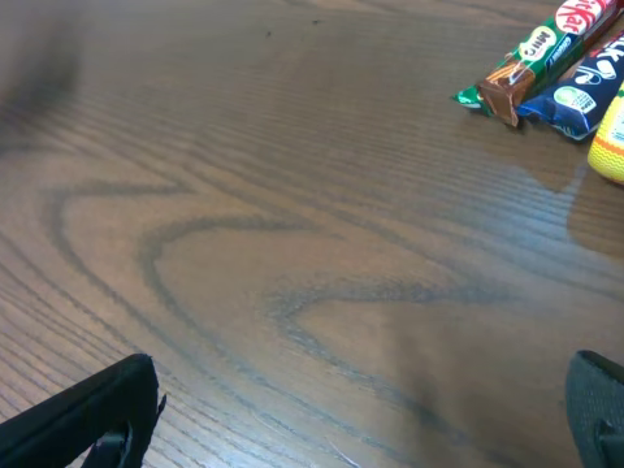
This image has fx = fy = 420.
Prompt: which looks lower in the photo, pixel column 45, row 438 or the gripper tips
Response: pixel column 45, row 438

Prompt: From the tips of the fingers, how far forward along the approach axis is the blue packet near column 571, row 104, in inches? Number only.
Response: 5.4

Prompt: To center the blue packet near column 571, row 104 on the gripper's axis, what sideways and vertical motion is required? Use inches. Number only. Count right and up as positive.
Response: [4.0, 1.7]

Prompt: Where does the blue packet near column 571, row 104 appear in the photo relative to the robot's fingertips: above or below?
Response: above

